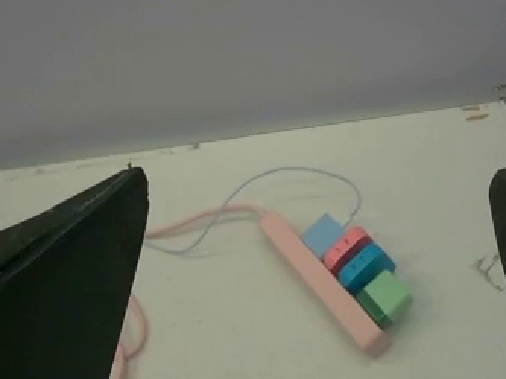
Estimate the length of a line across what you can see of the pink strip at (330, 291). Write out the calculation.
Actual span ~ 20.4 cm
Edges: (263, 216), (382, 350)
Apparent span = sqrt((382 - 263)**2 + (350 - 216)**2) = 179 px
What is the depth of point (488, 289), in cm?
65.1
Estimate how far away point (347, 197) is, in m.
0.763
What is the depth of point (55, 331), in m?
0.099
